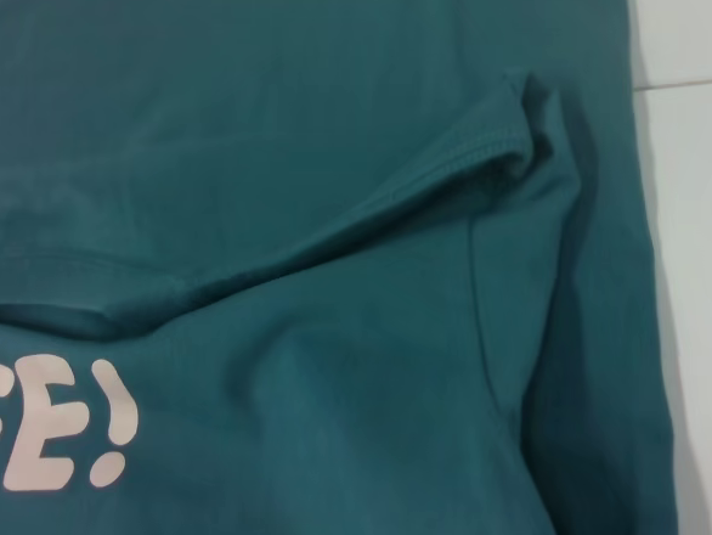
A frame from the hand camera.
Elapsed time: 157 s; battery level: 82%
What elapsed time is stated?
157 seconds
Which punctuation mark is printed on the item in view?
An exclamation mark is printed on it, in a pale pinkish colour.
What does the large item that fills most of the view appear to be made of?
It appears to be made of soft woven or knitted fabric.
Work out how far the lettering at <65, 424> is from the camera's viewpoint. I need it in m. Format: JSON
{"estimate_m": 0.289}
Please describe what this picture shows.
The picture shows a close view of dark teal fabric, apparently a garment with a raised, folded edge and pale printed lettering at the lower left, beside a white surface on the right.
